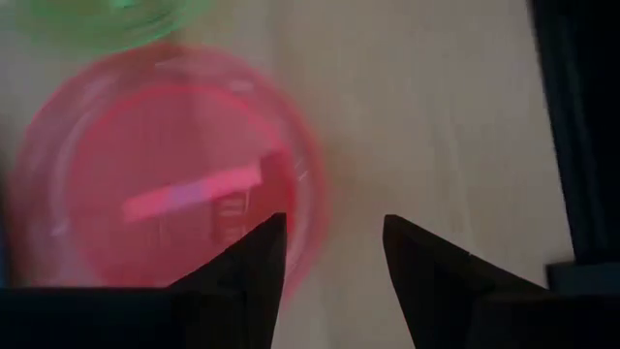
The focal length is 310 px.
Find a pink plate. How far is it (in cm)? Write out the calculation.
Position in the image: (166, 174)
Endpoints: (16, 161), (324, 173)
Span in the image = √((324 − 16)² + (173 − 161)²) = 308 px
True span ≈ 16.4 cm
Depth = focal length × true span ÷ span in the image = 310 × 16.4 ÷ 308 = 16.5 cm
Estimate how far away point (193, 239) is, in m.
0.170
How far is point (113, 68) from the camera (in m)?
0.168
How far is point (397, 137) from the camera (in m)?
0.180
